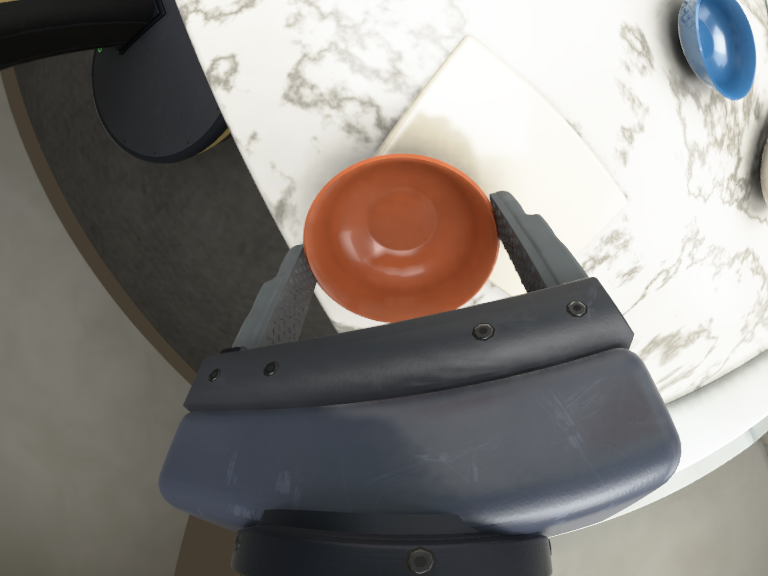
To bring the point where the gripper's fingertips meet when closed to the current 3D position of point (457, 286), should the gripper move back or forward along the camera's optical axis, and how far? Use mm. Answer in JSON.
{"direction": "forward", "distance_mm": 19}

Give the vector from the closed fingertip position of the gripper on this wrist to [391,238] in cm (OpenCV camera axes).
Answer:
(-0.3, -0.3, 3.0)

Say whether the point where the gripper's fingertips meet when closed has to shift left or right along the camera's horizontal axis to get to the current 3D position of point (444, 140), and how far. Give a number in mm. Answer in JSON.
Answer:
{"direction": "right", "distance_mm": 27}

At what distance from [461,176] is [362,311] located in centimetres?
9.1

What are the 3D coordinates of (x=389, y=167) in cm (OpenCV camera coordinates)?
(0.3, -6.1, 14.9)

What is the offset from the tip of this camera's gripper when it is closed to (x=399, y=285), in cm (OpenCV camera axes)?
(0.2, 2.5, 3.7)

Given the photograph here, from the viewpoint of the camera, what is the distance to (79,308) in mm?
1119

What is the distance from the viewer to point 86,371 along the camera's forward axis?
1.084 m

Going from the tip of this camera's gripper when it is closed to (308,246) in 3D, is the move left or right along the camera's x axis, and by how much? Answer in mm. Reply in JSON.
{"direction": "left", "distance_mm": 44}

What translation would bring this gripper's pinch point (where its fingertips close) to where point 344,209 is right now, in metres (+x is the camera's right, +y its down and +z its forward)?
(-0.029, -0.016, 0.013)

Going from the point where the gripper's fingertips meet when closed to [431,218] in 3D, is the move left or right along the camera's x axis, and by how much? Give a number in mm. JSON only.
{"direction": "right", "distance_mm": 20}

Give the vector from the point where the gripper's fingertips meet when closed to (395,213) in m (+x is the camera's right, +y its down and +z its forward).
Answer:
(-0.001, -0.015, 0.020)

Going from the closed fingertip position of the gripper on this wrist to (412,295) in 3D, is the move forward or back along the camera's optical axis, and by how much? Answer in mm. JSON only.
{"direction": "forward", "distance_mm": 32}

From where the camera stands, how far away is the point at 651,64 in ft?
0.367

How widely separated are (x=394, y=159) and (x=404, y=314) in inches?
3.54

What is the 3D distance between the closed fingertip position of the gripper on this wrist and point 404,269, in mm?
41

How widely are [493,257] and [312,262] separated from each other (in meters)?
0.090

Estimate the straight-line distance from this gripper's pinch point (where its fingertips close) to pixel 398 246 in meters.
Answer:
0.033

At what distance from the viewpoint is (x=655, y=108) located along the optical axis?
130mm

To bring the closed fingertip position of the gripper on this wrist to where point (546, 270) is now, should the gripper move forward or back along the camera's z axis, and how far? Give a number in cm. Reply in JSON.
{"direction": "back", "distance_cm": 6.8}
